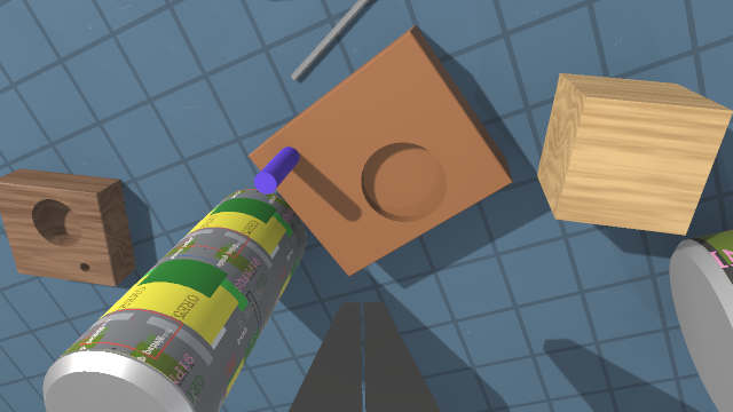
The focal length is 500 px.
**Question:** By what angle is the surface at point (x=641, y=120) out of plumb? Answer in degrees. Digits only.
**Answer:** 90

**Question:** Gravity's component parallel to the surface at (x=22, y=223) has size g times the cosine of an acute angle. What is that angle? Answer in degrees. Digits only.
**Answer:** 90

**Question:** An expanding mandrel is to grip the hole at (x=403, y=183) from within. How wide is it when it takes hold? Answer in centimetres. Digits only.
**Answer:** 4

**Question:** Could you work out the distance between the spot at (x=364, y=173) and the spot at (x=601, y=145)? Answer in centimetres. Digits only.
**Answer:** 10

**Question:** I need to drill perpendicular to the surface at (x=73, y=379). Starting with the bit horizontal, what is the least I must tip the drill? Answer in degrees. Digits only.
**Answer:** 89

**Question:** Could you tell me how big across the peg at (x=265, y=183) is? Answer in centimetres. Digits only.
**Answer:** 1

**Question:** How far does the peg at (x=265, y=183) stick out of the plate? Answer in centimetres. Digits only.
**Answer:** 3

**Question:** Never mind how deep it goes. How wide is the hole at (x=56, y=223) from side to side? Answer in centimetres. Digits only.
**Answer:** 3

